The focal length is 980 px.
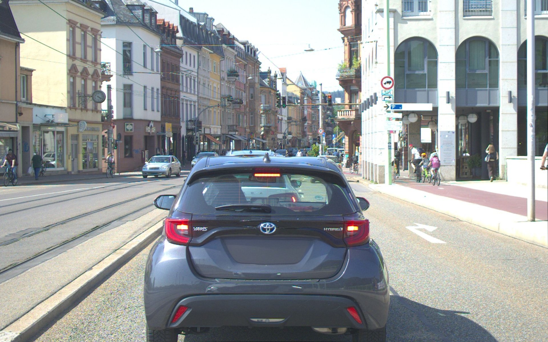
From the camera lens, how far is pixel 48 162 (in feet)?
185

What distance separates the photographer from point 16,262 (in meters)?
13.1

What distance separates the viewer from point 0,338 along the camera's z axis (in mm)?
7448

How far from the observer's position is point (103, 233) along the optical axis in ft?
57.9

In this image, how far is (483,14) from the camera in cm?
4557

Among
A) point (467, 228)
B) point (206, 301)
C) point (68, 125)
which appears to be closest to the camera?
point (206, 301)

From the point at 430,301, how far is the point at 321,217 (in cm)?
399

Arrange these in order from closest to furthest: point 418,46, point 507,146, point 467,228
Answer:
1. point 467,228
2. point 507,146
3. point 418,46

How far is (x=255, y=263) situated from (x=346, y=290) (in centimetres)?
66

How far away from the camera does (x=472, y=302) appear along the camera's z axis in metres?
10.1

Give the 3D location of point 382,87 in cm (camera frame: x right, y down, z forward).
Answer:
(578, -418, 5138)

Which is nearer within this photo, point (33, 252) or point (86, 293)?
point (86, 293)

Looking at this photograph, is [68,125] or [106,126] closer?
[68,125]

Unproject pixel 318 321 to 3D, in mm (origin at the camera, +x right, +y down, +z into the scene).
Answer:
(316, 1036, 6597)

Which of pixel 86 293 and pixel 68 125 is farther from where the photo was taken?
pixel 68 125

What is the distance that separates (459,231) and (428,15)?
2754 cm

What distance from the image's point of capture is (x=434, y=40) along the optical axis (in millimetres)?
45745

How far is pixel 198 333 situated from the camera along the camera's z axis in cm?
693

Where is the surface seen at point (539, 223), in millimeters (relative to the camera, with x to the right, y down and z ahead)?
(5165, 1066, 18872)

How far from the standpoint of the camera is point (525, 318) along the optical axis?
30.2 feet

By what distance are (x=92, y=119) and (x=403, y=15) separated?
101ft

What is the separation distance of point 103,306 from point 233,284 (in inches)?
126

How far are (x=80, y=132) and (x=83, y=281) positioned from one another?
58.6 metres
